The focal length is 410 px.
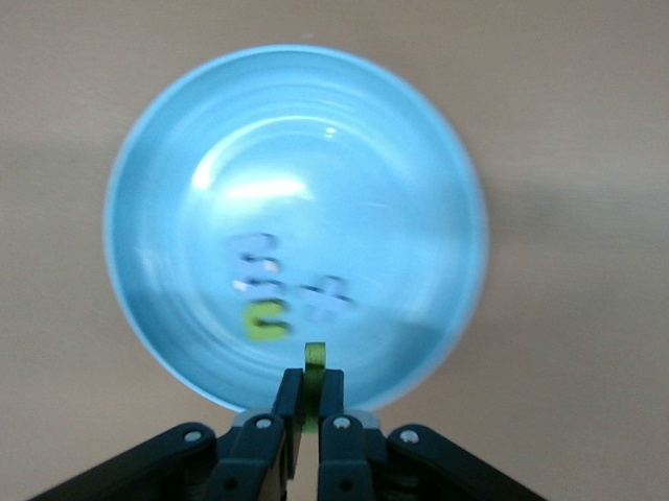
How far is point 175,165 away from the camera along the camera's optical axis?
0.222 m

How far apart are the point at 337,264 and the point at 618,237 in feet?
0.524

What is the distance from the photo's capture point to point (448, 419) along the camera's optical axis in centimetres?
25.1

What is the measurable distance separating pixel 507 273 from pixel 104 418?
27.3cm

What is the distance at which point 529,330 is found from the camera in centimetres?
23.9

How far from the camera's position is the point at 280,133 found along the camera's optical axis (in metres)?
0.221

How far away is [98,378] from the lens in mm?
261

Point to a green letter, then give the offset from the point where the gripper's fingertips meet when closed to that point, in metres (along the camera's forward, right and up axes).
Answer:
(315, 358), offset (-0.007, 0.002, 0.022)

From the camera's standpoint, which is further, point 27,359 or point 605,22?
point 27,359

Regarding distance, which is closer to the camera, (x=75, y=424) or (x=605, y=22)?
(x=605, y=22)

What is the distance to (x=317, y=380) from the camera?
0.153 metres

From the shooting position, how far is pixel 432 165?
0.690 feet

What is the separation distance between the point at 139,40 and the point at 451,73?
0.569 feet

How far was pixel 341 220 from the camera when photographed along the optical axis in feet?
0.752

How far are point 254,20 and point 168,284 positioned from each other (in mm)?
156

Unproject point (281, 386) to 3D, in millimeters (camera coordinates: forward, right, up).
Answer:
(147, -20, -48)

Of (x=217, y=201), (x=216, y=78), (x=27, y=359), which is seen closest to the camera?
(x=216, y=78)

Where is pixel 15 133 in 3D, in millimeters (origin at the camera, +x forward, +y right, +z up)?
(237, -190, 72)
